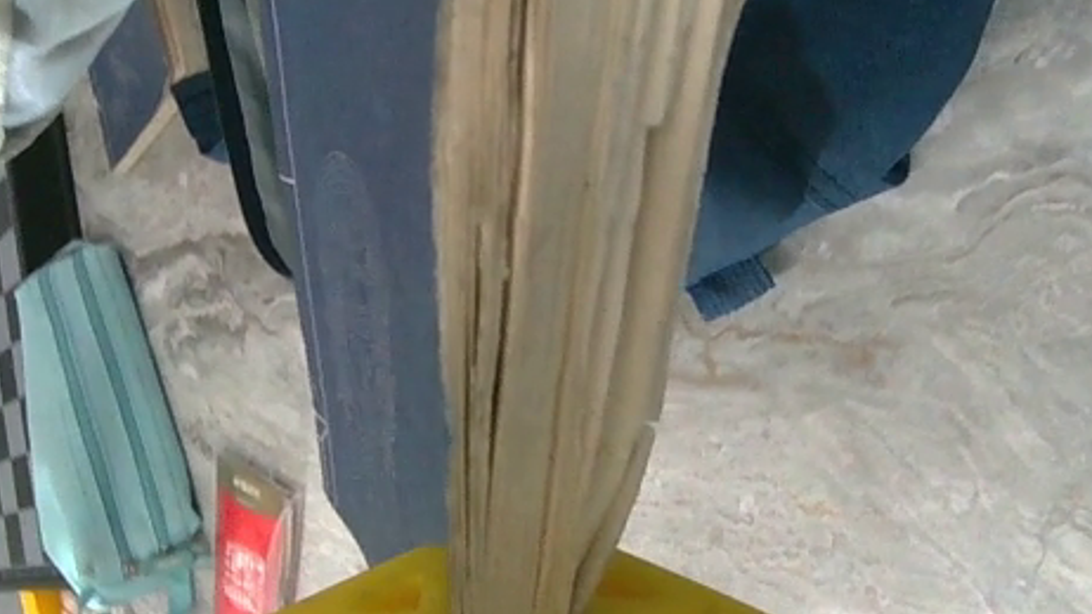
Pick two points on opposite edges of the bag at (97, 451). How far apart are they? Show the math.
Real span ≈ 9.0 cm
Edges: (31, 470), (177, 430)
Span in the image = √((177 - 31)² + (470 - 430)²) = 151 px
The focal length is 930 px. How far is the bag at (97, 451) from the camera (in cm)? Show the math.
Distance = focal length × real span / span in the image = 930 × 9.0 / 151 = 55.4 cm
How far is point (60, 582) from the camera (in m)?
0.634
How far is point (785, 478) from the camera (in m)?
0.280
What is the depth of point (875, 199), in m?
0.256
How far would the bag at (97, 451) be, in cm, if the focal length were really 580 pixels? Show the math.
Distance = focal length × real span / span in the image = 580 × 9.0 / 151 = 34.6 cm
